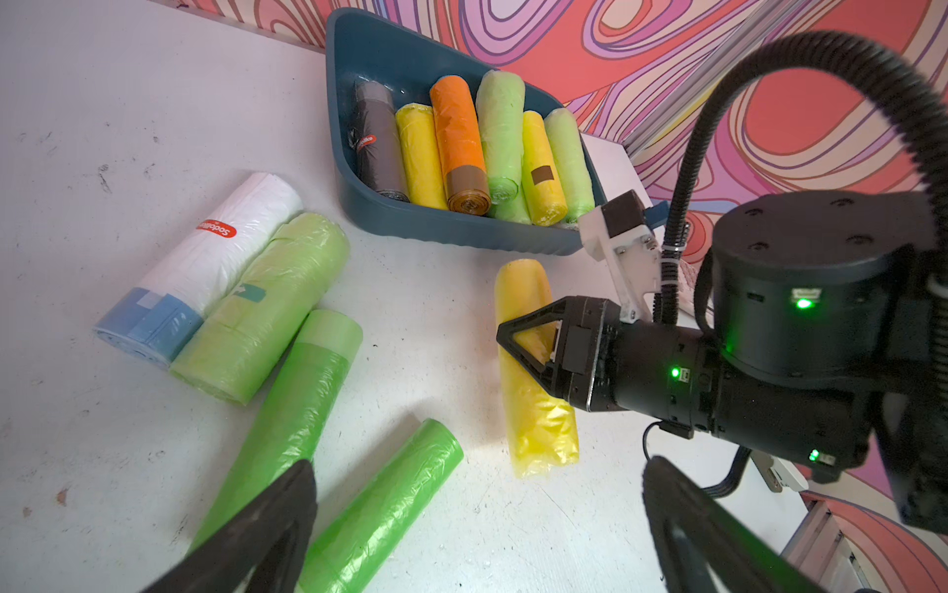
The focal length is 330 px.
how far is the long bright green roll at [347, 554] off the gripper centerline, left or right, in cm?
7.6 centimeters left
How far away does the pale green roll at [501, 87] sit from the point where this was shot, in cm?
39.4 centimeters
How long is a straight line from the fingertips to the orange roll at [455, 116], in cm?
34.7 centimeters
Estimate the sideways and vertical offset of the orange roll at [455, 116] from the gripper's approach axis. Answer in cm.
2.1 centimeters left; 8.4 centimeters up
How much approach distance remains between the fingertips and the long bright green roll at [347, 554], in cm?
4.7 centimeters
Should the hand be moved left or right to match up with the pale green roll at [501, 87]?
right
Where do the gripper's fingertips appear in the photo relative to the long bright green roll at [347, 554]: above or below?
above
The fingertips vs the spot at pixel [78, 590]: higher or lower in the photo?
higher
